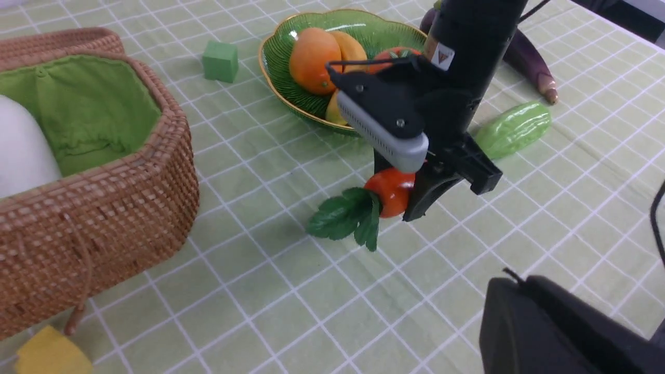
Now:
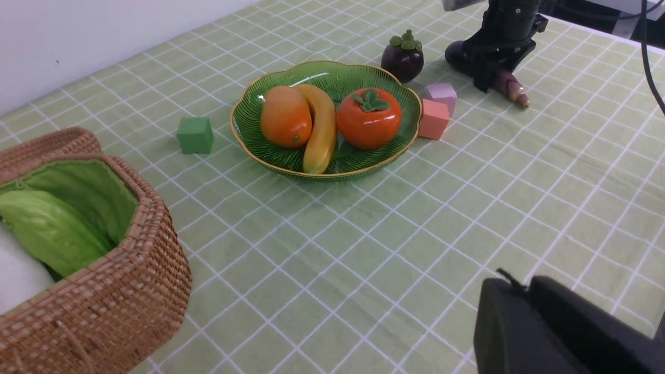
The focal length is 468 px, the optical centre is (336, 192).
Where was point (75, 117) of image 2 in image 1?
[99, 18]
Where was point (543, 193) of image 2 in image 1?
[560, 189]
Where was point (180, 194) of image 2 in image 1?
[197, 118]
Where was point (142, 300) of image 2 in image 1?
[150, 212]
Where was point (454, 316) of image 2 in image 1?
[453, 290]
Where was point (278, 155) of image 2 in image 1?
[302, 99]
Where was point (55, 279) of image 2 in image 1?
[64, 175]
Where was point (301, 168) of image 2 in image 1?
[324, 116]
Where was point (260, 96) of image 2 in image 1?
[292, 34]
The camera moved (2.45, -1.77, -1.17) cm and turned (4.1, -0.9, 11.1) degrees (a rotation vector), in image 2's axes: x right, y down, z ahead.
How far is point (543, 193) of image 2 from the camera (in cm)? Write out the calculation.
Same point in image 1: (560, 189)
Lens distortion: small
Without the rotation = (560, 189) rotated by (-4.1, 0.9, -11.1) degrees = (567, 178)
Parallax in x = 567 - 543 = 24 px
Pixels from centre = 567 - 336 = 231 px
Depth = (focal length * move right - pixels from centre * move ahead) / parallax = (468 * 2.45 - 231 * (-1.17)) / 24 = (1146.6 - (-270.27)) / 24 = 1416.87 / 24 = 59.0 cm
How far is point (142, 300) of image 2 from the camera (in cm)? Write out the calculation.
Same point in image 1: (150, 212)
Lens distortion: small
Without the rotation = (150, 212) rotated by (-4.1, 0.9, -11.1) degrees = (167, 280)
Parallax in x = 167 - 142 = 25 px
Pixels from centre = 167 - 336 = -169 px
Depth = (focal length * move right - pixels from centre * move ahead) / parallax = (468 * 2.45 - (-169) * (-1.17)) / 25 = (1146.6 - 197.73) / 25 = 948.87 / 25 = 38.0 cm
